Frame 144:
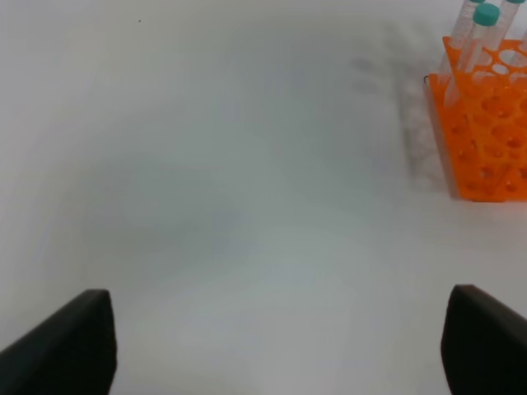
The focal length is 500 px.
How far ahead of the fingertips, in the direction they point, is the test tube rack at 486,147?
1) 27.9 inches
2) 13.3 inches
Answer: 2)
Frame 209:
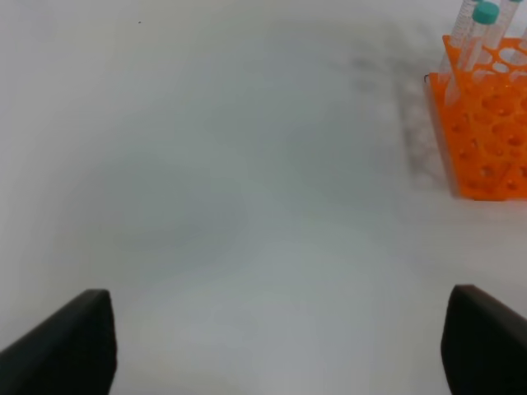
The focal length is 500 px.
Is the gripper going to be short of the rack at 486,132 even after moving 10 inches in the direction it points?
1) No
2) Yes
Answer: 2)
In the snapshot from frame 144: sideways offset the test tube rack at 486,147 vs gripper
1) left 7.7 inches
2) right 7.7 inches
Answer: 2)
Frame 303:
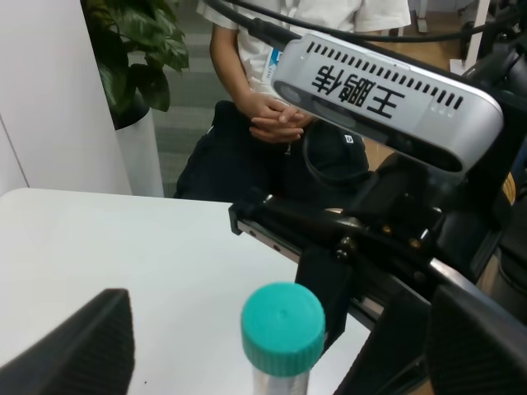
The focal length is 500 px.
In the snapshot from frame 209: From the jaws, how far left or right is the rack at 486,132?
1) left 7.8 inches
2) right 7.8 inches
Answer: 2)
